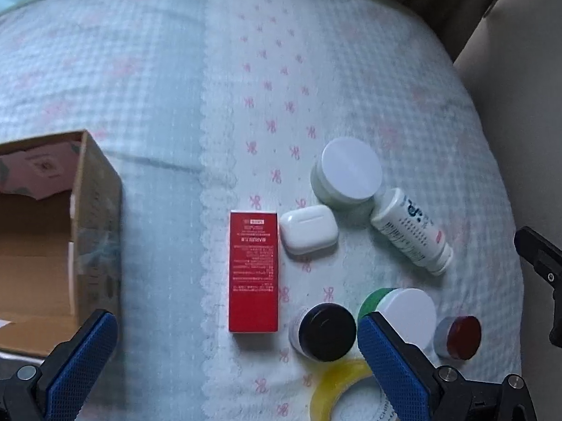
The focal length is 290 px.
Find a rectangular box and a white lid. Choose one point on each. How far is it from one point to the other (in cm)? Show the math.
Rectangular box: pixel (252, 231), depth ≈ 23.9 cm
White lid: pixel (350, 171), depth ≈ 26.1 cm
Difference across the image ≈ 11.5 cm
Depth difference = 26.1 - 23.9 = 2.2 cm
Distance = √(difference across the image² + depth difference²) = √(11.5² + 2.2²) = 11.7 cm
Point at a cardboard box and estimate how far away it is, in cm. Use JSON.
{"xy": [6, 238], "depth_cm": 24.9}
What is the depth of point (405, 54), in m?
0.364
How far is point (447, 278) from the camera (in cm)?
28.1
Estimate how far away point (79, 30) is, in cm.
32.4
